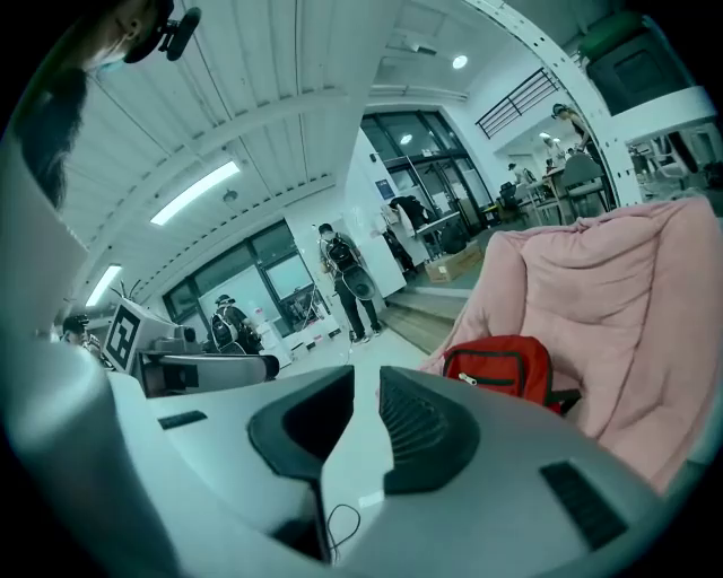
Is it pixel (392, 340) or the backpack @ (503, 367) that's closer to the camera? Answer: The backpack @ (503, 367).
What depth does the camera see pixel (435, 344) at? Answer: Approx. 1.38 metres.
Pixel (284, 202) vs pixel (498, 190): is the first one nearer the camera? Reply YES or NO. Answer: YES.
How much distance separates the camera from pixel (385, 295)? Answer: Approx. 2.93 metres.
Compare the depth of pixel (266, 367) and pixel (482, 152). Which is farther? Answer: Pixel (482, 152).
